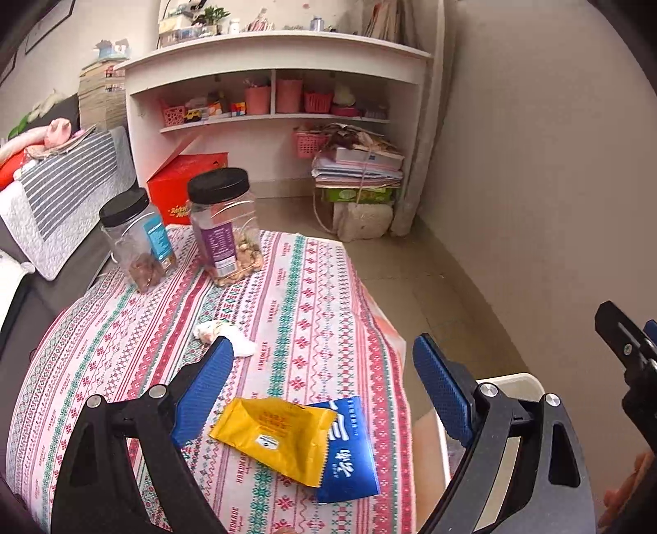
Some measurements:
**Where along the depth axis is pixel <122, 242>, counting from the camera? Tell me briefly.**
29.6 cm from the camera.

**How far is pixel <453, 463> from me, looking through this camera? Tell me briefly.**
Looks like 33.4 cm.

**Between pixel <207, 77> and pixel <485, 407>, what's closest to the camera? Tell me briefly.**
Pixel <485, 407>, by the look of it.

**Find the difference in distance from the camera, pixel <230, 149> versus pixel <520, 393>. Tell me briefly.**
77.0 cm farther.

